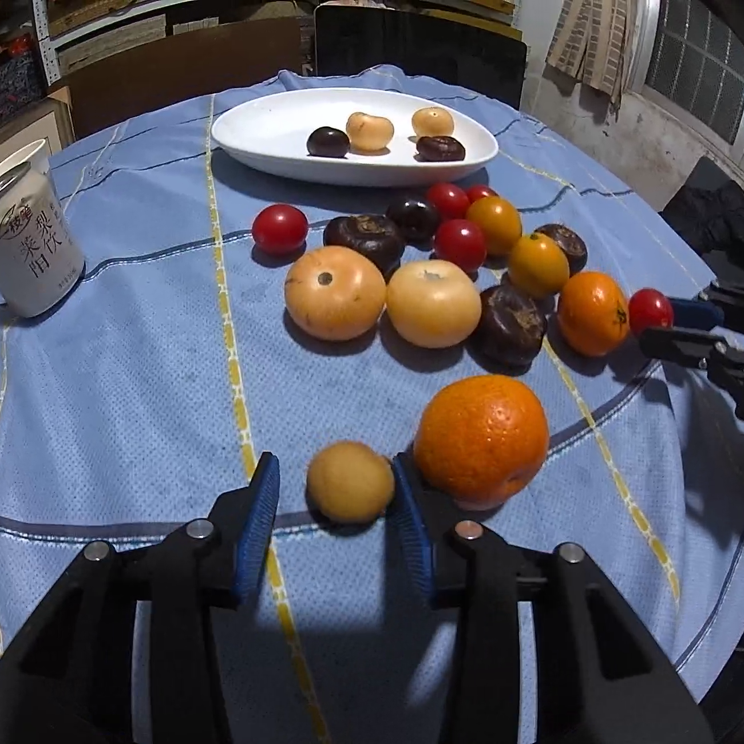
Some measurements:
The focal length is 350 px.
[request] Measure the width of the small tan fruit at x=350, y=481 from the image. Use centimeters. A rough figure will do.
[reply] Maybe 3 centimeters.
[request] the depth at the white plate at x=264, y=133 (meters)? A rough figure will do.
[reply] Roughly 0.28 meters.
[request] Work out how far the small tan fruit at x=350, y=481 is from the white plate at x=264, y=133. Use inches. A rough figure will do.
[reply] roughly 13 inches
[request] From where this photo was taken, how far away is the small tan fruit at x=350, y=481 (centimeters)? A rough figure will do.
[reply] About 10 centimeters.
